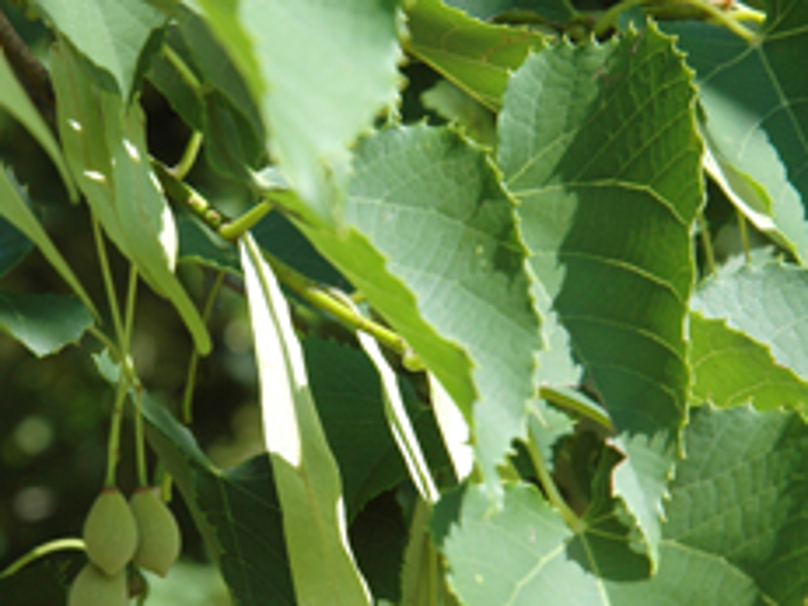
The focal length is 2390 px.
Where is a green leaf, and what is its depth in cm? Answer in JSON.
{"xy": [613, 232], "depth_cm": 28.7}
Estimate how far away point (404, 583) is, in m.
0.32
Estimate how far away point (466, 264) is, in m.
0.27
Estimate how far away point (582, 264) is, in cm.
29.0
